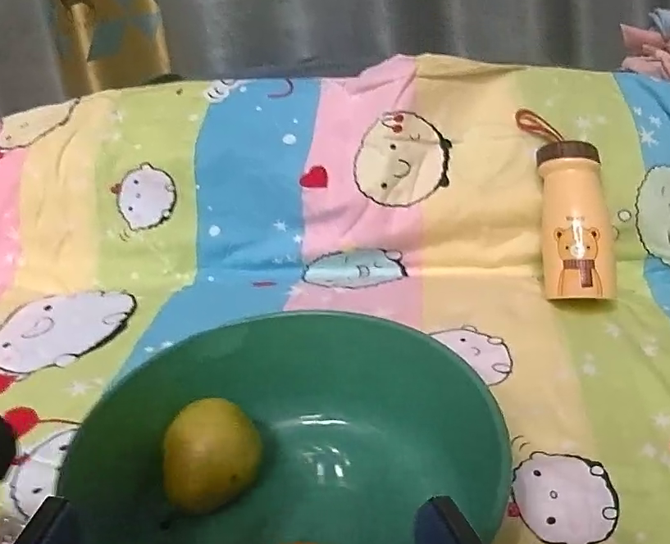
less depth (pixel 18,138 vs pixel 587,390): Pixel 587,390
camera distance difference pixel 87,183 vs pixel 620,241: 3.2 inches
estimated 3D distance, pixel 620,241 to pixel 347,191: 11.0 inches
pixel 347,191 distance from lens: 19.0 inches
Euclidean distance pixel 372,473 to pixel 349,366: 2.5 inches
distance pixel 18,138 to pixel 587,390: 27.4 inches
